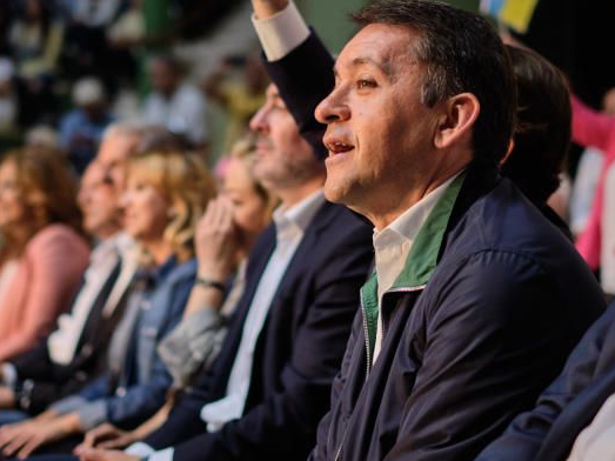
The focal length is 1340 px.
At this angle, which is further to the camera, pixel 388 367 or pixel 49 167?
pixel 49 167

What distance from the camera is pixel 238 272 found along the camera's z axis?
10.1ft

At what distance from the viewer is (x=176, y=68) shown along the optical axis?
8.82 meters

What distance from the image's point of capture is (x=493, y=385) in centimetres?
162

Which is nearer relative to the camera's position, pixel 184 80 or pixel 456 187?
pixel 456 187

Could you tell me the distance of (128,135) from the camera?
3936 millimetres

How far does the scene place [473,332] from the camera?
1.62 metres

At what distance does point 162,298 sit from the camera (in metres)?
3.22

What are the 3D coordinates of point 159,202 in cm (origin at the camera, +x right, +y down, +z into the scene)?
(-38, -7, 340)

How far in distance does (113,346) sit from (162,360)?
1.92 feet

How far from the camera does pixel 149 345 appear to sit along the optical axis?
323 cm

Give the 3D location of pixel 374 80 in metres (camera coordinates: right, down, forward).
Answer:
(0.09, -0.21, 1.85)

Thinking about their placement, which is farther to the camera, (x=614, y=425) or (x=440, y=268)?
(x=440, y=268)

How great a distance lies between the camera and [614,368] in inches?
53.4

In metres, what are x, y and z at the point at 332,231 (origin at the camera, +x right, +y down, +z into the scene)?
(0.04, 0.00, 2.44)

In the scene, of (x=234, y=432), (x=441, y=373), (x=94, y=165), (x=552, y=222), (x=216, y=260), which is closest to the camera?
(x=441, y=373)

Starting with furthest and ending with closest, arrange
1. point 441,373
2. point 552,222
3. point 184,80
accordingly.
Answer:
1. point 184,80
2. point 552,222
3. point 441,373

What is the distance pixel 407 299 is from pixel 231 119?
699cm

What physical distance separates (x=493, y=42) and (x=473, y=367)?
1.63ft

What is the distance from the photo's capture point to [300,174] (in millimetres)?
2651

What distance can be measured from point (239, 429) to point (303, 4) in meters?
9.26

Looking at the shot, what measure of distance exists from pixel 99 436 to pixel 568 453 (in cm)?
173

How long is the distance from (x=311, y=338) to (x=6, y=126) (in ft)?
26.7
